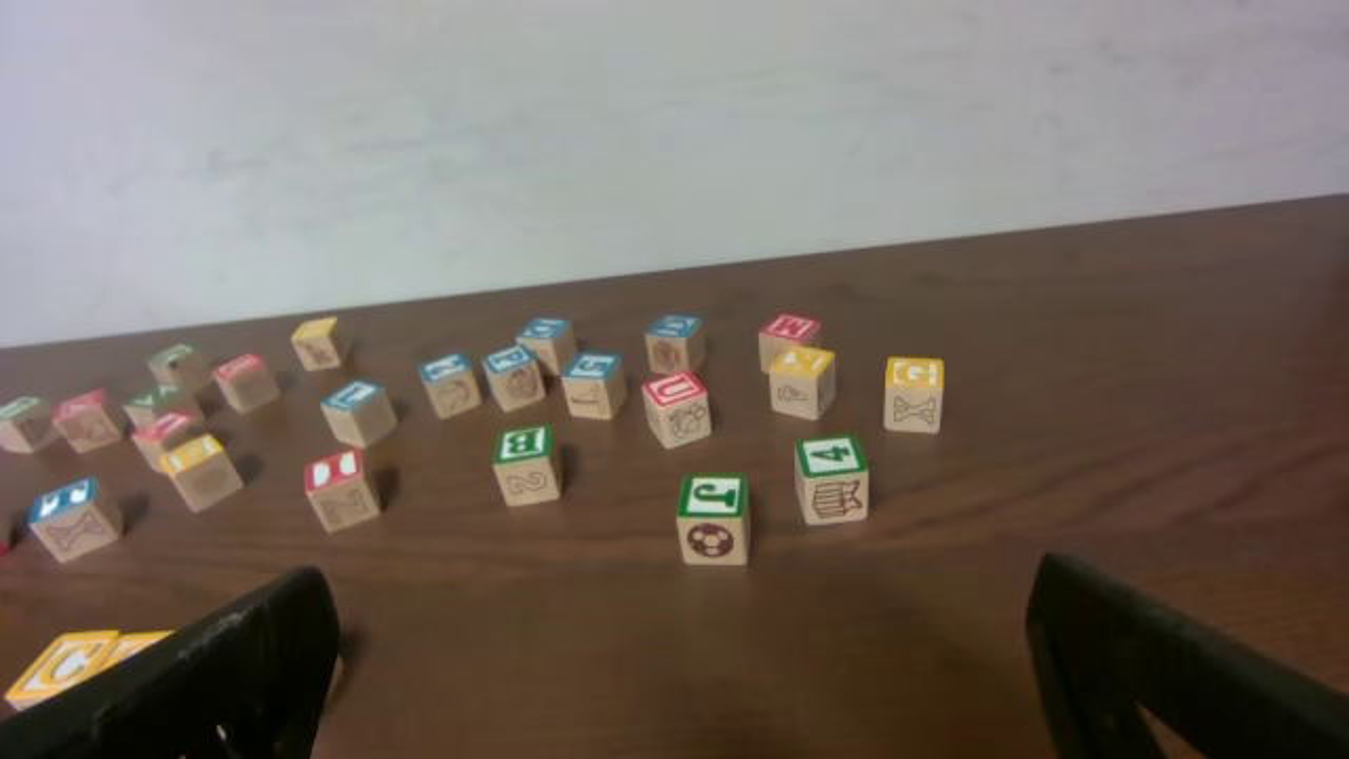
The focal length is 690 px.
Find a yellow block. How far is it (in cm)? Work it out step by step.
Pixel: (911, 372)
Endpoints: (888, 372), (943, 375)
Size in pixels = sqrt((943 - 888)^2 + (375 - 372)^2) = 55 px
Physical size ≈ 2.9 cm
Distance from the camera = focal length * physical size / size in pixels = 690 * 2.9 / 55 = 36.4 cm
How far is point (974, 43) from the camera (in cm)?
52.5
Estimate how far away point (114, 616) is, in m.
0.345
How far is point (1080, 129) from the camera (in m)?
0.556
